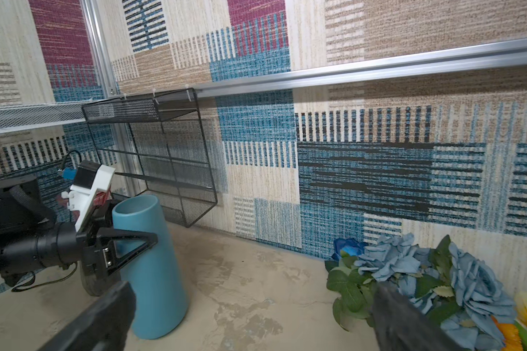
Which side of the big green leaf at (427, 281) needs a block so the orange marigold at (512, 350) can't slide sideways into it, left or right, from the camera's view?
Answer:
right
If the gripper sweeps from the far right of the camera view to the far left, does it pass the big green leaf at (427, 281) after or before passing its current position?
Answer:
before
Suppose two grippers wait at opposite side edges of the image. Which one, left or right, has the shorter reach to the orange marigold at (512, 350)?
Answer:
right
